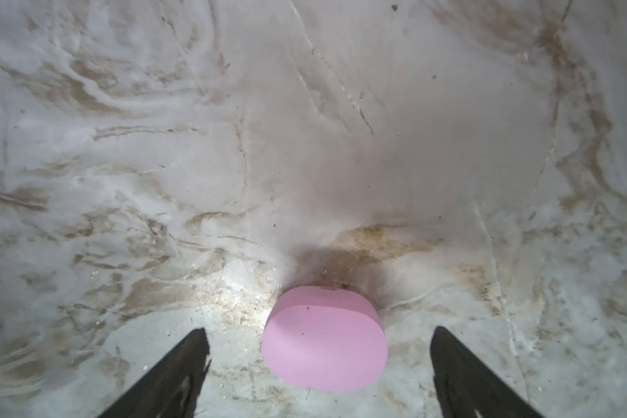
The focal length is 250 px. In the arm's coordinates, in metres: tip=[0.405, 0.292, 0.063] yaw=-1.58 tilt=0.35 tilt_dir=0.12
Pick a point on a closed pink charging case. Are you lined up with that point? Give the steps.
Closed pink charging case: pixel (325, 341)
Where the gripper would land: (319, 313)
Error right in the picture: about 0.002 m
Error up in the picture: about -0.013 m
Picture right, in the arm's axes = (cos(yaw), sin(yaw)) = (cos(-1.58), sin(-1.58)) = (-0.009, -1.000)
Picture up, in the arm's axes = (-sin(yaw), cos(yaw)) = (1.000, -0.009)
Move = error right * picture right + error up * picture up = 0.002 * (-0.009, -1.000) + (-0.013) * (1.000, -0.009) = (-0.013, -0.002) m
Target = tip + move = (0.405, 0.292) + (-0.013, -0.002) = (0.392, 0.290) m
Length of the move = sqrt((-0.013)^2 + (-0.002)^2) = 0.013 m
Lined up (within 0.02 m)? 0.013 < 0.02, so yes
